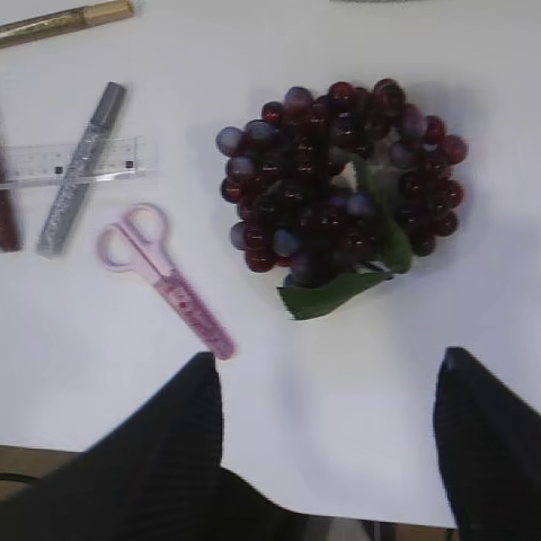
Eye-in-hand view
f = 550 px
With the gripper as reference, the grape near <230, 138> sits to the left.
For the fingers to line up with the pink scissors near <150, 259>, the hand should shift 116 millimetres left.
Depth-wise, along the approach, the grape near <230, 138> lies in front of the fingers by 227 millimetres.
